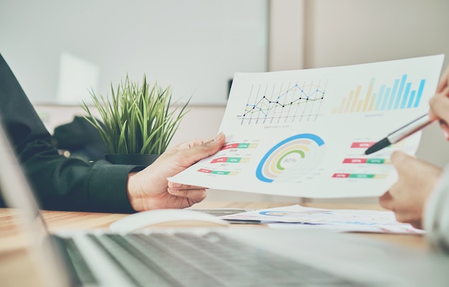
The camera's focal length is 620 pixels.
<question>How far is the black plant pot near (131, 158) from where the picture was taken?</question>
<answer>It's 1.065 meters away.</answer>
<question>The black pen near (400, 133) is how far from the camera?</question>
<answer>It's roughly 0.719 meters from the lens.</answer>
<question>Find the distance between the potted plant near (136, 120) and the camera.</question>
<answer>Estimated at 1.075 meters.</answer>
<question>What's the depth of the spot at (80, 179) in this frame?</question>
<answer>0.934 meters.</answer>
